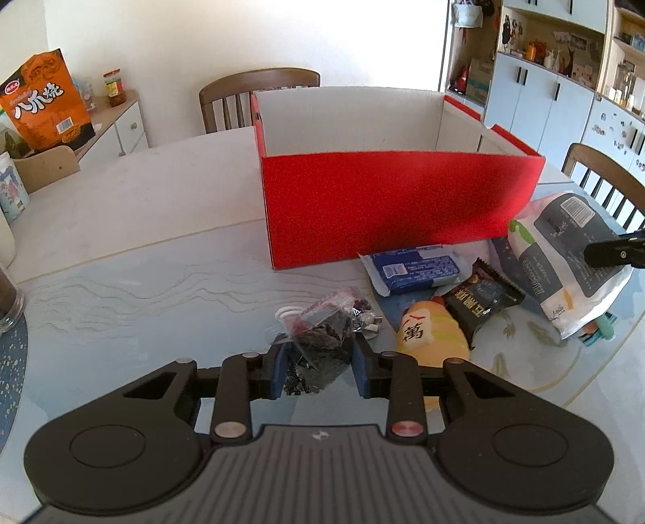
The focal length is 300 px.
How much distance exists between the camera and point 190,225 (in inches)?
12.21

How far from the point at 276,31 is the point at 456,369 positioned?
118.5 cm

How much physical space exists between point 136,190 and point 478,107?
9.317 feet

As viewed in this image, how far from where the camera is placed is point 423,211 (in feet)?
0.803

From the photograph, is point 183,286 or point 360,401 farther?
point 183,286

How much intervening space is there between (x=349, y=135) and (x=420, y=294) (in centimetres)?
25.6

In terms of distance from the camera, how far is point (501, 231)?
0.293 metres

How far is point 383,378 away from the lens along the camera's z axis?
0.314 ft

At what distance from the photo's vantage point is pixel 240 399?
7.3cm

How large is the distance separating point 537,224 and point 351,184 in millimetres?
164

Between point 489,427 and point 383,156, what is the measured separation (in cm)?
18.3

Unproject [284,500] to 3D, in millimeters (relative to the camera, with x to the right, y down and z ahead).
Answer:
(-6, 40, 40)

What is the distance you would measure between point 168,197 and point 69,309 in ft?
0.635

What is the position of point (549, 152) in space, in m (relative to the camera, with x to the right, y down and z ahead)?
(1.723, -0.863, 1.632)

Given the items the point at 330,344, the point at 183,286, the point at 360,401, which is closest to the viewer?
the point at 330,344

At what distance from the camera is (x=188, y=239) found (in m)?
0.295

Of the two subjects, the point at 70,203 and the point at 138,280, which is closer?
the point at 138,280

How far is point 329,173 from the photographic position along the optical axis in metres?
0.201

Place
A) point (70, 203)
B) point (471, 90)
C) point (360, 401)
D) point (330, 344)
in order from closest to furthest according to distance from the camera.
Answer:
point (330, 344) < point (360, 401) < point (70, 203) < point (471, 90)

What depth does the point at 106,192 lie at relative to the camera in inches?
14.85

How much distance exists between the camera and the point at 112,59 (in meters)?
0.696

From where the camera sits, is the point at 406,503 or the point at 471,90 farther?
the point at 471,90

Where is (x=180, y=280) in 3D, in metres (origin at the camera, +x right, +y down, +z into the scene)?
(-0.125, 0.011, 0.255)
